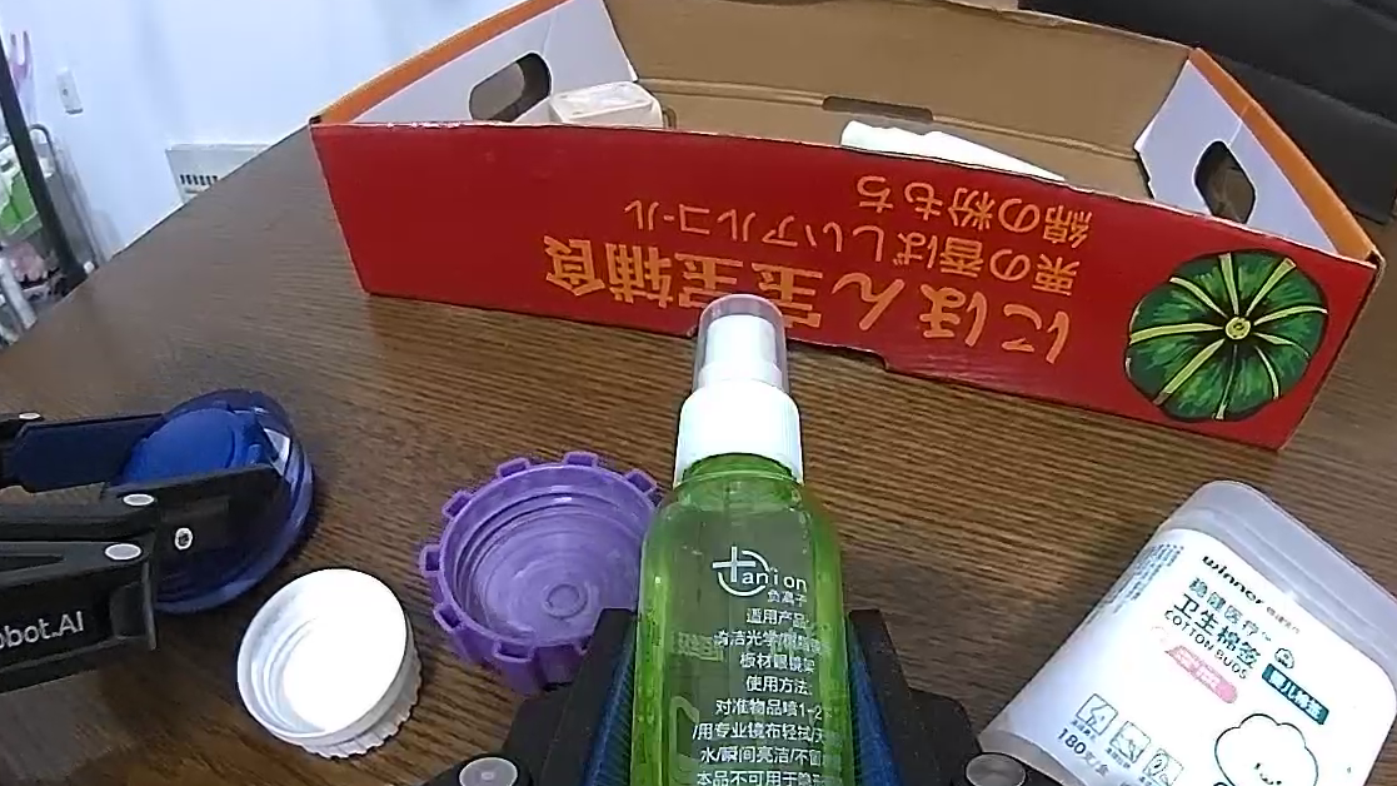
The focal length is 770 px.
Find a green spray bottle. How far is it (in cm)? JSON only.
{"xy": [744, 707], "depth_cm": 9.3}
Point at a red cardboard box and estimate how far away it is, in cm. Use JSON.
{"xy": [816, 280], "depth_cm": 20.4}
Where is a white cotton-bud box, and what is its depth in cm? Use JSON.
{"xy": [1215, 670], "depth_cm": 10.1}
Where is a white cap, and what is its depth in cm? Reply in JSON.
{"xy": [328, 663], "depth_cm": 13.8}
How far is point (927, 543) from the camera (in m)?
0.177
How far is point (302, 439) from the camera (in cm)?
20.4
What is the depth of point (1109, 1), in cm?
34.3
